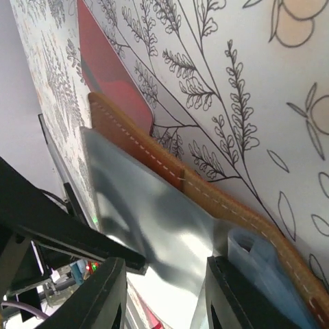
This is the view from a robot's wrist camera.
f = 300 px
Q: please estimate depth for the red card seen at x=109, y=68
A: 139 mm
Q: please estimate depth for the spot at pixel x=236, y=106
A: 69 mm
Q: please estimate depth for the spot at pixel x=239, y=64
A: 64 mm
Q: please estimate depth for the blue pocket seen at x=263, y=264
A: 70 mm
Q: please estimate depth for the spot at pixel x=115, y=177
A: 135 mm
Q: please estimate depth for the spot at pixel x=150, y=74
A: 104 mm
